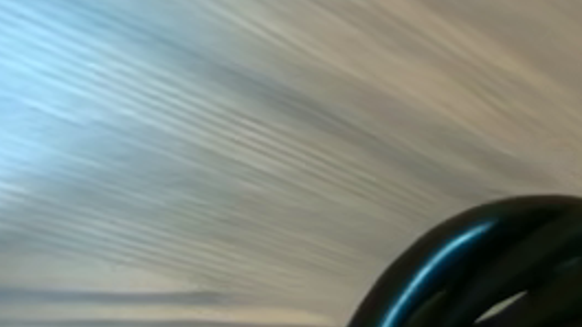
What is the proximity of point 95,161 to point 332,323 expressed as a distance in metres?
0.13

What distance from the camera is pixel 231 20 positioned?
30.3 cm

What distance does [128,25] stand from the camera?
27.9 cm

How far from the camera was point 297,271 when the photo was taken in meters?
0.32

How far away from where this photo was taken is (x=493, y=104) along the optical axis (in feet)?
1.29

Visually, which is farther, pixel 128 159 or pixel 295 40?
pixel 295 40

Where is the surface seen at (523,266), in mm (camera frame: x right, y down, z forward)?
(28, 12, 82)

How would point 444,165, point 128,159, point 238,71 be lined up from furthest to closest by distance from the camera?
point 444,165 > point 238,71 > point 128,159

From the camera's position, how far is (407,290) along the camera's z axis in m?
0.09

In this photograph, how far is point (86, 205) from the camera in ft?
0.89

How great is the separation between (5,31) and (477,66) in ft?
0.78

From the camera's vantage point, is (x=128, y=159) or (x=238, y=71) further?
(x=238, y=71)

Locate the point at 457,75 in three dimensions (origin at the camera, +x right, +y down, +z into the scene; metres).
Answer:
(0.090, -0.047, 0.377)

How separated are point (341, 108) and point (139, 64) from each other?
97 millimetres

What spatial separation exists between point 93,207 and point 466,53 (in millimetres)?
213

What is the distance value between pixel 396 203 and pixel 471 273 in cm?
26.7

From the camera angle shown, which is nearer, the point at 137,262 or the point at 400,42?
the point at 137,262

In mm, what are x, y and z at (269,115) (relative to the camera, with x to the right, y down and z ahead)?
(-8, -21, 313)

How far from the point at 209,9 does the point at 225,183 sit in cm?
7.1

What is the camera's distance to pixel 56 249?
0.26 meters

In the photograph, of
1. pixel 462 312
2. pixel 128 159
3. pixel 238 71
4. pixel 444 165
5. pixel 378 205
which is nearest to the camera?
pixel 462 312

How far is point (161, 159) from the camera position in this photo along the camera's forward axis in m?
0.29

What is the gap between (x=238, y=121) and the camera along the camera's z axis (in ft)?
1.00
